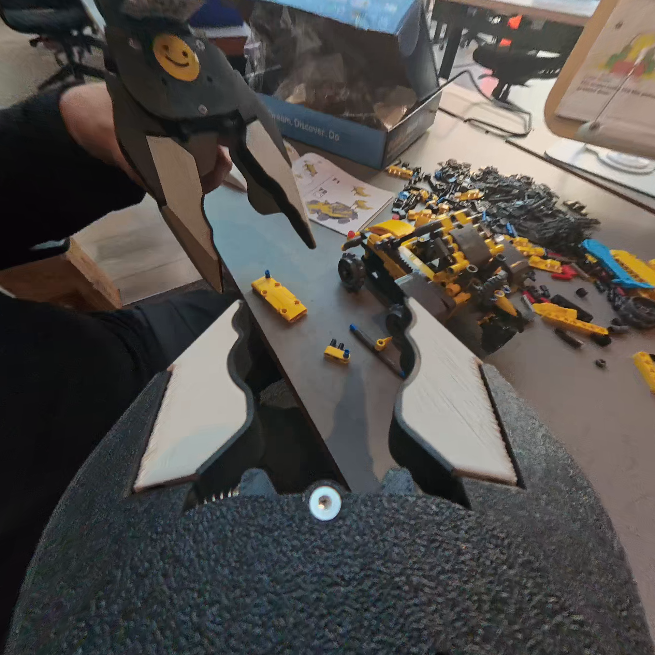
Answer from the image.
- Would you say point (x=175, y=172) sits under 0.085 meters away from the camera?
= no
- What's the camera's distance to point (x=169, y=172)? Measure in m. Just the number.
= 0.172
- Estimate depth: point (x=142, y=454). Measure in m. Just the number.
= 0.064
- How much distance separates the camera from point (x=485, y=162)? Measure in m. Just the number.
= 0.484
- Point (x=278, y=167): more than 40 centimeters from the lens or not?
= no
